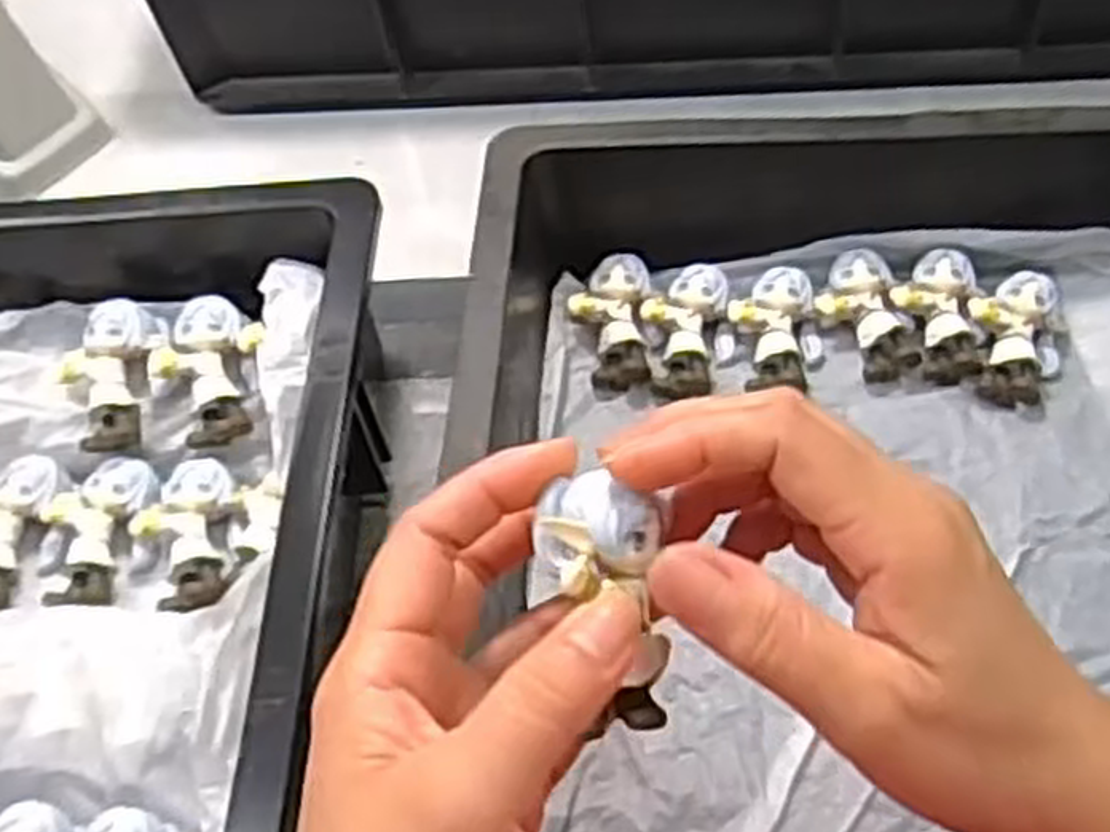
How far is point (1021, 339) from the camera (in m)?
0.512
